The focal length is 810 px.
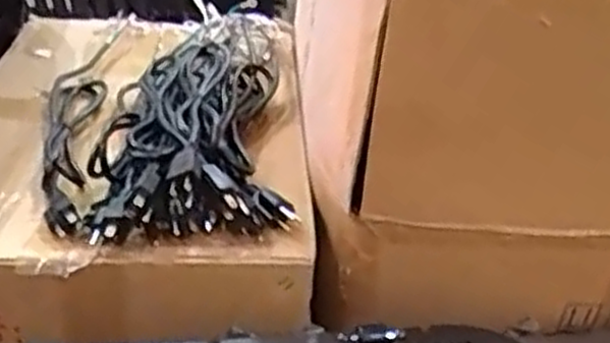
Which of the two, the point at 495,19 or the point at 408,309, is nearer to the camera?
the point at 495,19

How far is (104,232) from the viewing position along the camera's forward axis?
625 mm

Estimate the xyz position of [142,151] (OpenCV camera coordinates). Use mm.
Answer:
(-139, -17, 699)

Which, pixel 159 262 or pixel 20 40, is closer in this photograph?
pixel 159 262

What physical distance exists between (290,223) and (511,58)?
0.733ft

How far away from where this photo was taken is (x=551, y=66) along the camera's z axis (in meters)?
0.573

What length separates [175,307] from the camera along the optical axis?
643 mm

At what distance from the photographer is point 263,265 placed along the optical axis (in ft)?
2.090

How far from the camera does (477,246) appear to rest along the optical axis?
672 mm

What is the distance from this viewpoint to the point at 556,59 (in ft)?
1.873

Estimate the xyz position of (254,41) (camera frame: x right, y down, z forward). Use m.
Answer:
(-0.063, -0.162, 1.019)

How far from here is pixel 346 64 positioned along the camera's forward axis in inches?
26.33

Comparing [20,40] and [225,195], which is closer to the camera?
[225,195]

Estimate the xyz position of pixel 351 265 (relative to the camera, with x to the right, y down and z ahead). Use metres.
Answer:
(0.040, 0.081, 0.693)

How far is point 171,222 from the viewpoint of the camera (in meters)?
0.659

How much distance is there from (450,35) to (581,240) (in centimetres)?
21.0

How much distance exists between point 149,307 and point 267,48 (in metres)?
0.462

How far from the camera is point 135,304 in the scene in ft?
2.093

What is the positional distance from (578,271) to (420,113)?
0.198 meters

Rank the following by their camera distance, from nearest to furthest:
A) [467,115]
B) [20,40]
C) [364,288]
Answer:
[467,115], [364,288], [20,40]

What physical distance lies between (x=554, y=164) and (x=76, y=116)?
1.658 ft

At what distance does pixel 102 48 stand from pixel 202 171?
43.3 cm

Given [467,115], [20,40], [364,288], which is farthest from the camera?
[20,40]
